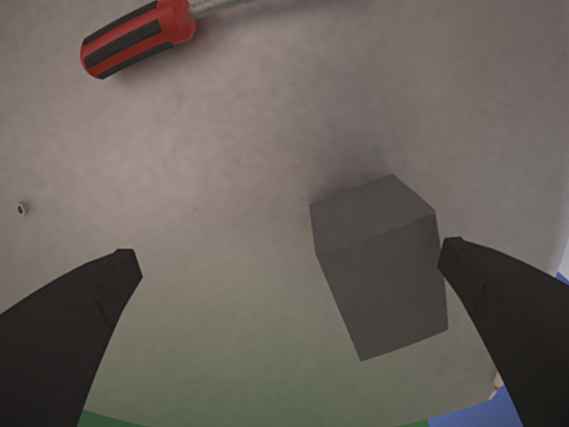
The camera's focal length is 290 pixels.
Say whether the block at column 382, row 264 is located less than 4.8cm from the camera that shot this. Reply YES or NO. NO.
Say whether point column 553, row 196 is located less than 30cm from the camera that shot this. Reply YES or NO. YES.
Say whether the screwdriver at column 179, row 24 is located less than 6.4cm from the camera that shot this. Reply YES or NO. NO.
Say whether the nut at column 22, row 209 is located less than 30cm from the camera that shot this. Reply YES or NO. YES.
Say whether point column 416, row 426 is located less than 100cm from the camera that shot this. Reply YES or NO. YES.
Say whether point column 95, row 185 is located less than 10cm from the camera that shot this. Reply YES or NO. NO.
